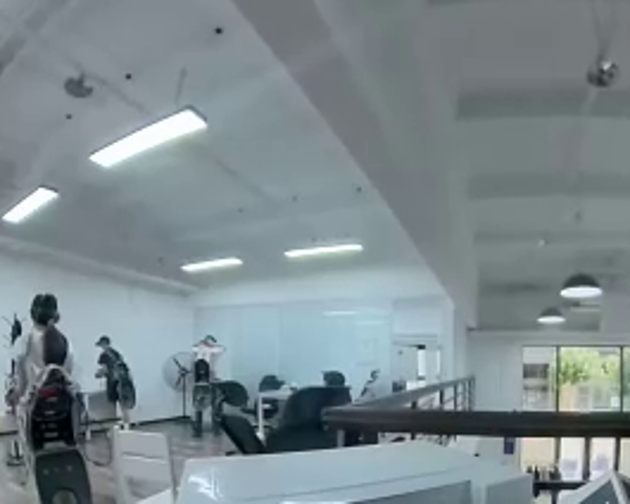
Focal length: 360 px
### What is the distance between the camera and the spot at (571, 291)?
about 367.9cm

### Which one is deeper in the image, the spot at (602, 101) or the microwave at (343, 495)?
the spot at (602, 101)

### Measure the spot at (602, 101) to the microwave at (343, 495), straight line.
about 379.8cm

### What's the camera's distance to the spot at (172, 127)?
about 284.6cm

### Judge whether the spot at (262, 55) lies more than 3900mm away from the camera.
no

